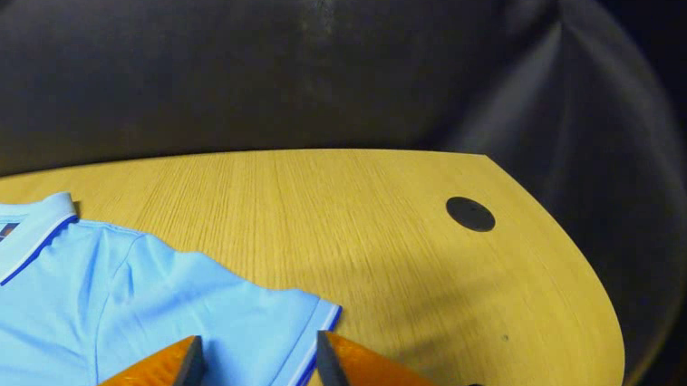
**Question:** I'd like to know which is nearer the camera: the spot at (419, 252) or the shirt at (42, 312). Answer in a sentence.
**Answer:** The shirt at (42, 312) is nearer the lens.

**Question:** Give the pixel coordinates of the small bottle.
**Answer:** This photo doesn't show any small bottle.

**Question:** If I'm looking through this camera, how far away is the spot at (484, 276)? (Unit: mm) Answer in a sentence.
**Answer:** It's 199 mm away.

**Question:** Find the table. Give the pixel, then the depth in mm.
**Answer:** (386, 248), 211 mm

